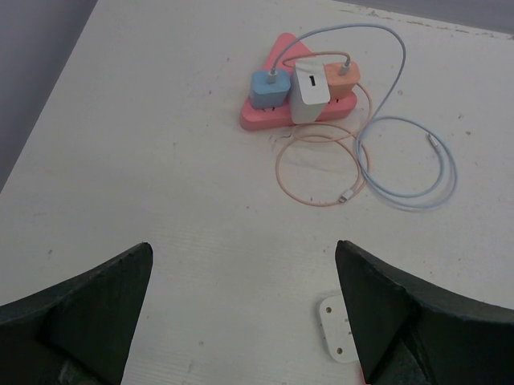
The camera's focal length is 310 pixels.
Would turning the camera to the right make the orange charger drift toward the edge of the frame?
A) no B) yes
A
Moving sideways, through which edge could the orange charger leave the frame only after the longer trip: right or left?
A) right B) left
B
